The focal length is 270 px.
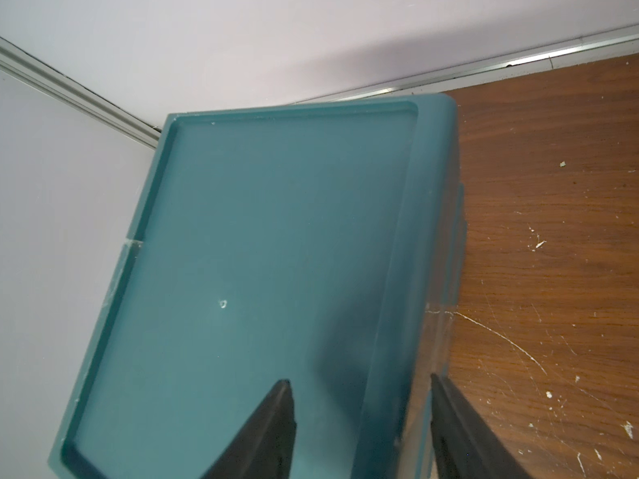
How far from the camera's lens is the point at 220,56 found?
38.5 cm

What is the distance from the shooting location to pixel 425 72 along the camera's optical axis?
13.75 inches

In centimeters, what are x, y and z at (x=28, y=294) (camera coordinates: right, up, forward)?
(-45.8, -8.2, 48.4)

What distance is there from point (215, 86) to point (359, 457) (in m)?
0.488

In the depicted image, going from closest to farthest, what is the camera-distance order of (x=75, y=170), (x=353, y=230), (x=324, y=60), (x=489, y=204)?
1. (x=353, y=230)
2. (x=489, y=204)
3. (x=324, y=60)
4. (x=75, y=170)

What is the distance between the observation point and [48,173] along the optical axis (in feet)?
1.678

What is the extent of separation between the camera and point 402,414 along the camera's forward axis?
82 mm

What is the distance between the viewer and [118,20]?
363 millimetres

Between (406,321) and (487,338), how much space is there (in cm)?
23.9

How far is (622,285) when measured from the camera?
0.736 ft

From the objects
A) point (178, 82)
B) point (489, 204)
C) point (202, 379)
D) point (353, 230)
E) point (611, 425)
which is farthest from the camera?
point (178, 82)

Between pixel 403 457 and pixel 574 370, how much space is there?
252 millimetres

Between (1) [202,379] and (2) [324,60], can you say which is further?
(2) [324,60]

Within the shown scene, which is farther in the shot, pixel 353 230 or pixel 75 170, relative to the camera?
pixel 75 170

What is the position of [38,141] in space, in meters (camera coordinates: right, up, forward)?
(-0.460, 0.151, 0.502)

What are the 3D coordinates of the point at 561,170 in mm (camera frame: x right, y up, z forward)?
(266, 71, 273)

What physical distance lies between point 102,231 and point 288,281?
23.70 inches

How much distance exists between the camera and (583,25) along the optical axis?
25.5 cm

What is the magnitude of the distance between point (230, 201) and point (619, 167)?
0.371 m

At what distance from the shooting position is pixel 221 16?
330 millimetres

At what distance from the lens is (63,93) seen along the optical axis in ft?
1.633

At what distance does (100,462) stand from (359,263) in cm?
17.0

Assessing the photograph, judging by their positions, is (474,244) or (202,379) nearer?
(202,379)
